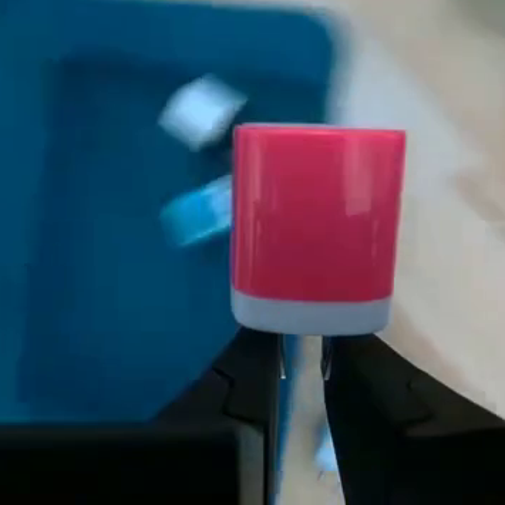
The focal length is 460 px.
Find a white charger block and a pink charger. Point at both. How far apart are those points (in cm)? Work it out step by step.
White charger block: at (205, 104), depth ≈ 24.4 cm
Pink charger: at (316, 172), depth ≈ 7.6 cm
Gap in the image plane ≈ 7.4 cm
Depth gap = 24.4 - 7.6 = 16.8 cm
Total distance = √(gap in the image plane² + depth gap²) = √(7.4² + 16.8²) = 18.4 cm
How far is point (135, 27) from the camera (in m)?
0.235
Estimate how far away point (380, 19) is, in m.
0.266
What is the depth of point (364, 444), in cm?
7.3
